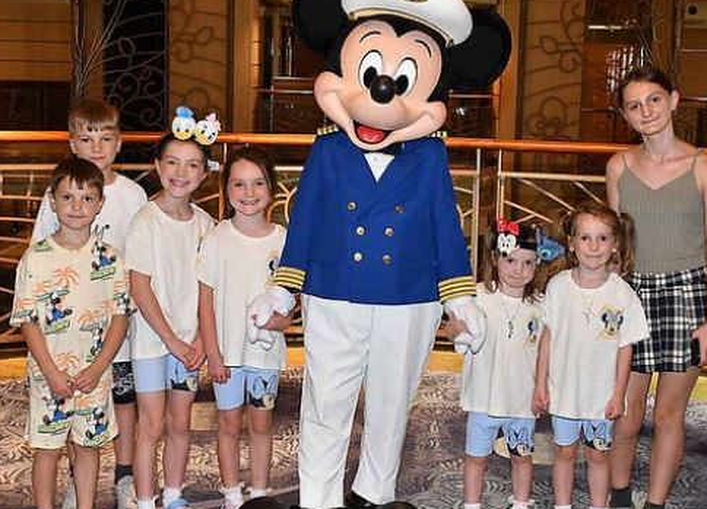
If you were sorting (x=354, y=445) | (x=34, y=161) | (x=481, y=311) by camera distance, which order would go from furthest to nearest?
(x=34, y=161) → (x=354, y=445) → (x=481, y=311)

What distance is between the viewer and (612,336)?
2844mm

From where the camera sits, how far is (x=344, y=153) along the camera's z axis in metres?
2.79

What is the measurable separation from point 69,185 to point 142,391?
60 centimetres

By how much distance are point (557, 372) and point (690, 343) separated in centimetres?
37

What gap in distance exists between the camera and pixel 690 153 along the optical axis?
9.62 ft

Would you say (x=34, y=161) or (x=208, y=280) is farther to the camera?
(x=34, y=161)

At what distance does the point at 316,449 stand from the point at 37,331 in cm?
76

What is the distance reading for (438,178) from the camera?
9.23ft

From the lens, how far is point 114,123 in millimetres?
3167

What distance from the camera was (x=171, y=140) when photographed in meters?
2.94

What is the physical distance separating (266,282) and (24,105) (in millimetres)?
11515

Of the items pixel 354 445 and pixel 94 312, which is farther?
pixel 354 445

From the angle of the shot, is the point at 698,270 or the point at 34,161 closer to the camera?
the point at 698,270

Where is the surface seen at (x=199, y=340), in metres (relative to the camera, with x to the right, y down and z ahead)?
(-0.42, 0.23, 2.98)

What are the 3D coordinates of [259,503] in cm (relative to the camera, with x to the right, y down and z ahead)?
(-24, 64, 284)

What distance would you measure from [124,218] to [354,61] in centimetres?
85

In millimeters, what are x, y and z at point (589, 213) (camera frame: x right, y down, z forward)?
(611, -106, 2821)

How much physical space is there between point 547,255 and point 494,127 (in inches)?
342

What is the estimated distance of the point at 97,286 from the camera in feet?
9.21

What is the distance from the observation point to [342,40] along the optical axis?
9.52 ft

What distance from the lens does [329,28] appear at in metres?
2.95

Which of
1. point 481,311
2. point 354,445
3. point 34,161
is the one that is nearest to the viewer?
point 481,311
